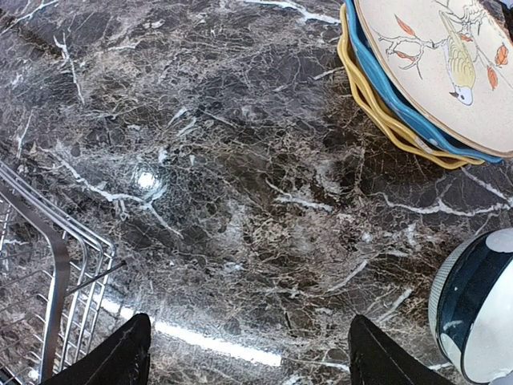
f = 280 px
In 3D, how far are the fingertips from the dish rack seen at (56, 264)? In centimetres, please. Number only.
11.8
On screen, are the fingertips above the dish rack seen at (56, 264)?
no
